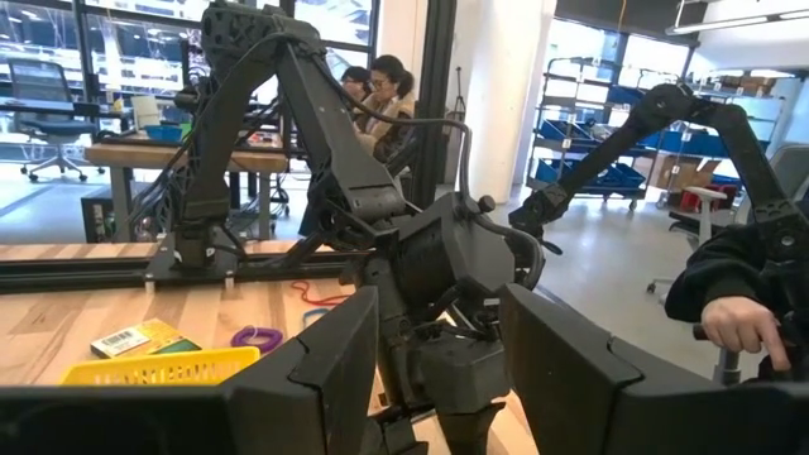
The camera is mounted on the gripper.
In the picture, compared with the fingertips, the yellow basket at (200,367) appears lower.
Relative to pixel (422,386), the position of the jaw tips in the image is higher.
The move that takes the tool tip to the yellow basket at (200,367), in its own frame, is 20cm left, 19cm down and 21cm forward.
